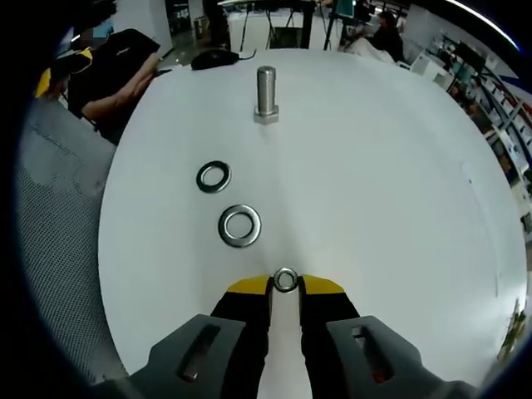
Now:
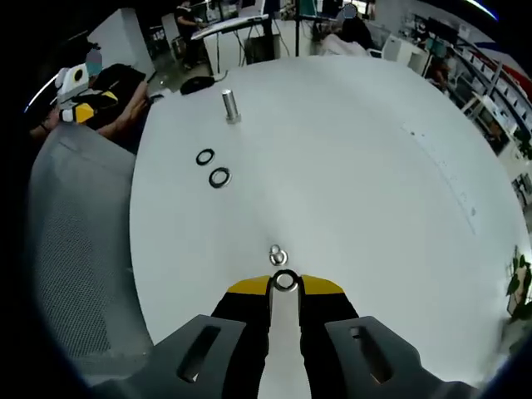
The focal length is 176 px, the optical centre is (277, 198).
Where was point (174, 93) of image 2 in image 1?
[184, 67]
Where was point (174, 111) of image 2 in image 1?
[178, 88]
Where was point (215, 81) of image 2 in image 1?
[240, 58]
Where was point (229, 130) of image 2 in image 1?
[257, 130]
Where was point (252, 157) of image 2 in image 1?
[295, 188]
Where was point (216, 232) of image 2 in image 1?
hidden
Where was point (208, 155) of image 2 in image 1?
[218, 167]
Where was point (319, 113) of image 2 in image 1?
[384, 131]
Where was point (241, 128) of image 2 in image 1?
[276, 130]
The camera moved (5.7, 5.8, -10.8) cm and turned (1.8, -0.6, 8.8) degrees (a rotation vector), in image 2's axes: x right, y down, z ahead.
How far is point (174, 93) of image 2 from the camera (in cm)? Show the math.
In image 1: (184, 67)
Lens distortion: too large to triangulate
Depth ≈ 43.5 cm
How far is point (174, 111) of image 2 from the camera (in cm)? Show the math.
In image 1: (178, 88)
Lens distortion: too large to triangulate
Depth ≈ 37.1 cm
